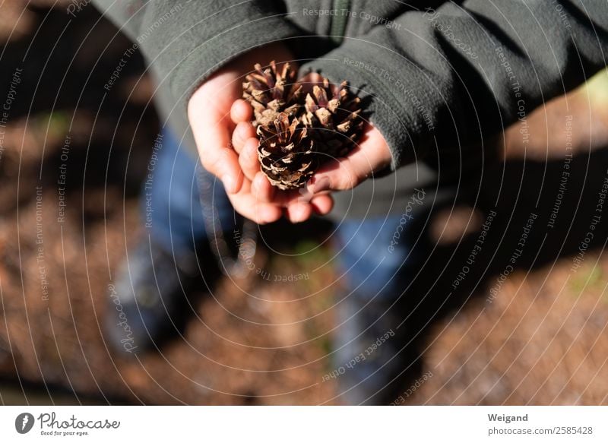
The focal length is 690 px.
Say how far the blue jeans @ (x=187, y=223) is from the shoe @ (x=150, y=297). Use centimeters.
They're about 10.6 centimetres apart.
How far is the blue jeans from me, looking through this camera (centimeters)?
Approximately 80.7 centimetres.
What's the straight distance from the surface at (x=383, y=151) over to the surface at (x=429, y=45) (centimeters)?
They're about 11.0 centimetres apart.
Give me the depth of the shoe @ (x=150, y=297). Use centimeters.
Approximately 83.5 centimetres.
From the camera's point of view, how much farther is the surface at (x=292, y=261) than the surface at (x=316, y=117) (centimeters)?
Something like 15.9 centimetres.
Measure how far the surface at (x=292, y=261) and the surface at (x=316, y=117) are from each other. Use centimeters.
About 21.6 centimetres.
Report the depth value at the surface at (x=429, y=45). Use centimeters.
It's about 66.0 centimetres away.
